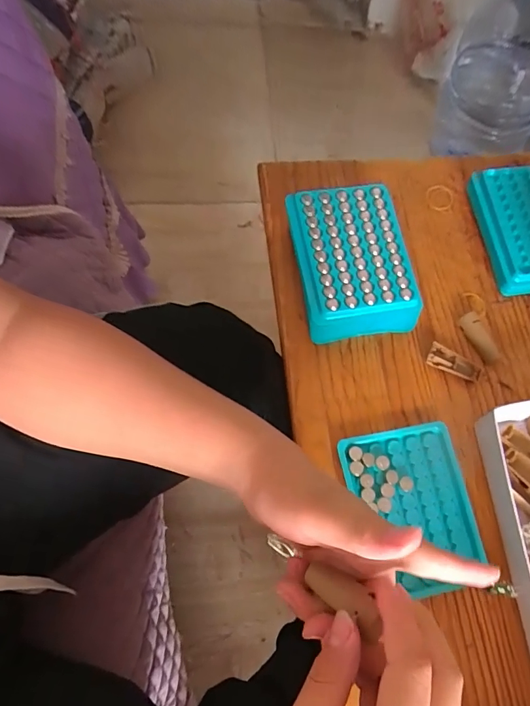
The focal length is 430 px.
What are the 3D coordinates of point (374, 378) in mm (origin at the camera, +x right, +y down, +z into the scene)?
(97, 25, 368)

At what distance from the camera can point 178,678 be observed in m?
0.494

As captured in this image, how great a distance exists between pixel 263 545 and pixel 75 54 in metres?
1.131

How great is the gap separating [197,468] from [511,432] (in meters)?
0.257

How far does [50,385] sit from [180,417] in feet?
0.285

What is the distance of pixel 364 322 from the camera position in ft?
1.193

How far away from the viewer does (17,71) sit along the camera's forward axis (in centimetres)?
56.9

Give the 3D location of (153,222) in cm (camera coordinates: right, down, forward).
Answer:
(-24.3, -27.9, 109.7)

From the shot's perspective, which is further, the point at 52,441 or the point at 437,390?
the point at 437,390

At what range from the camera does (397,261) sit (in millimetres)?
370

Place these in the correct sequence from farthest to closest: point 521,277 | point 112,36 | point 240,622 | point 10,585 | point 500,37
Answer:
point 112,36
point 500,37
point 240,622
point 521,277
point 10,585

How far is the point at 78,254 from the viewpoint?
56.8 cm

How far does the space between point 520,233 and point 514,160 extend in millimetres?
105

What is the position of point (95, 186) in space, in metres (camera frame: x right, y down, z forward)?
(-0.251, -0.241, 0.760)

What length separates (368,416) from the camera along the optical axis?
0.349m

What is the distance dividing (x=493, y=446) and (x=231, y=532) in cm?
62.5

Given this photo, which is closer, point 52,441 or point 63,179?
point 52,441

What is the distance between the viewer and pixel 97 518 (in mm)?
394

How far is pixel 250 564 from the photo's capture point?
0.785 m

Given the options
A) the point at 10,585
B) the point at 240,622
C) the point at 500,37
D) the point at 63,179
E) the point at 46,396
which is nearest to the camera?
the point at 46,396

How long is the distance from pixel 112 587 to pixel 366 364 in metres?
0.348

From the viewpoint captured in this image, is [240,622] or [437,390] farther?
[240,622]

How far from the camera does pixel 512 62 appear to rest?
1.082 metres
